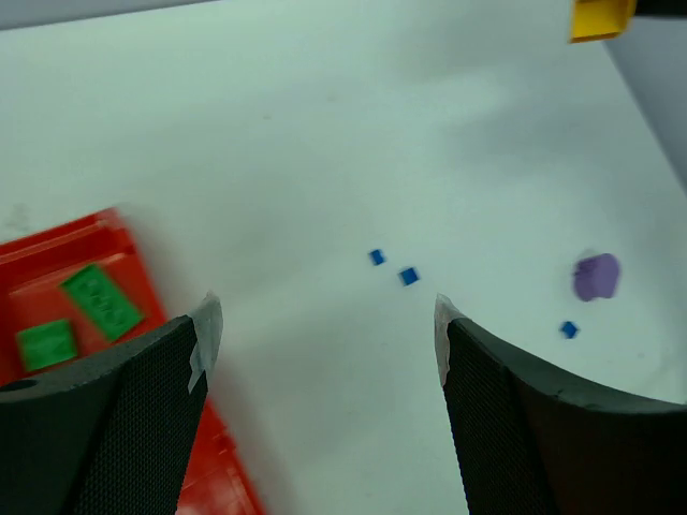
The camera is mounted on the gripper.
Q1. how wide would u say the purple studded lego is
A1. I'd put it at 5.5 centimeters.

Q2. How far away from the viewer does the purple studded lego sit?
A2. It's 52.4 centimeters away.

